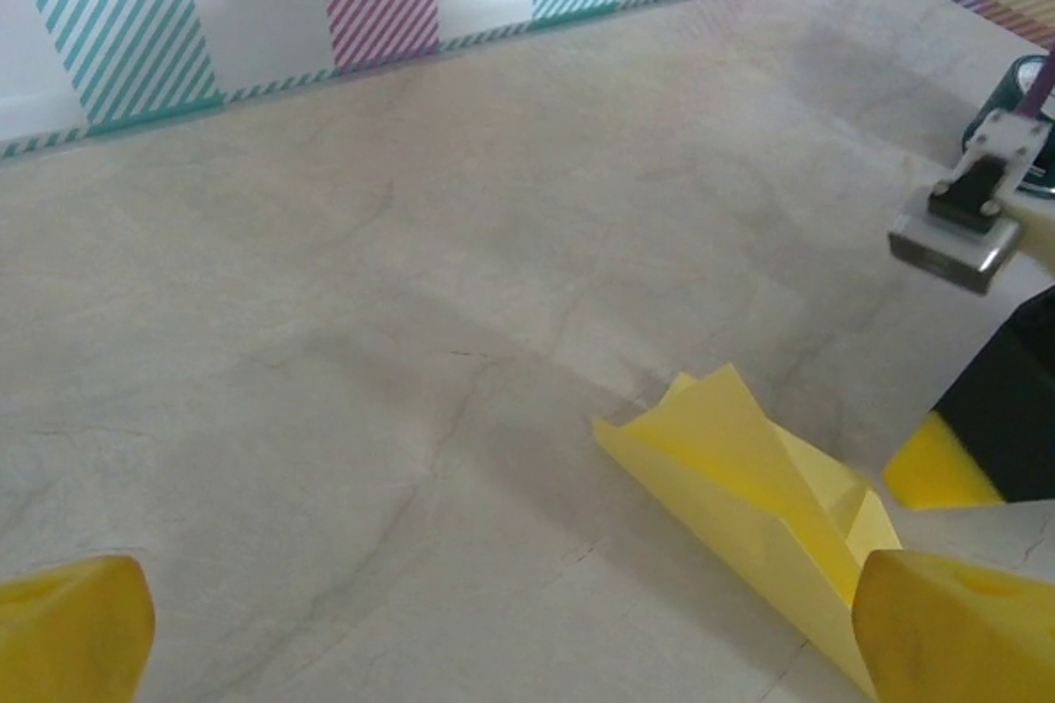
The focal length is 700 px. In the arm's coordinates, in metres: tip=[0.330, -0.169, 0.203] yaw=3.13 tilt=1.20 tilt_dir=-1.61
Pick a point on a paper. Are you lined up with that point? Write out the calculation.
Paper: at (797, 523)
Spot straight below the gripper: below the image
Gap right in the image ≈ 0.120 m
Gap up in the image ≈ 0.084 m
Image right, in the arm's axes = (cos(yaw), sin(yaw)) = (cos(3.13), sin(3.13)) = (-1.000, 0.012)
Image up, in the arm's axes = (-sin(yaw), cos(yaw)) = (-0.012, -1.000)
Move = gap right × image right + gap up × image up = 0.120 × (-1.000, 0.012) + 0.084 × (-0.012, -1.000) = (-0.121, -0.083) m
New position = tip + move = (0.330, -0.169) + (-0.121, -0.083) = (0.209, -0.252) m
Length of the move = √((-0.121)² + (-0.083)²) = 0.147 m
Lined up (within 0.02 m)? 0.147 ≥ 0.02, so no
